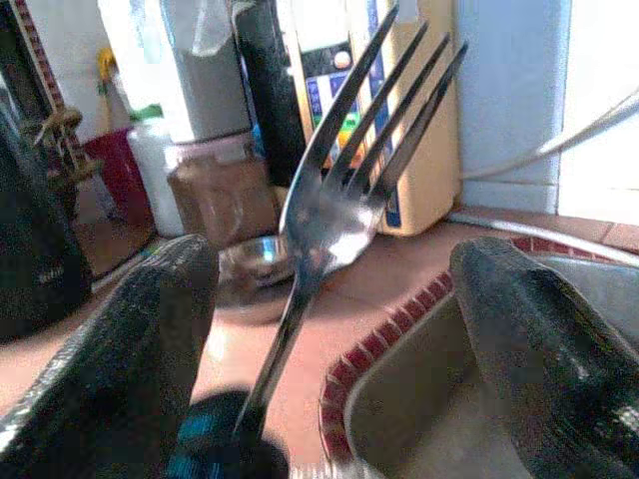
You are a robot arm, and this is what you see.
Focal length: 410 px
Between the spot at pixel column 567, row 26 and the spot at pixel column 451, row 128, the one that lies farther from the camera is the spot at pixel column 451, row 128.
Between the spot at pixel column 69, row 284 and the spot at pixel column 86, row 167, the one that lies farther from the camera is the spot at pixel column 86, row 167.
The spot at pixel column 447, row 164 and the spot at pixel column 476, row 35 sit about 153 mm from each other.
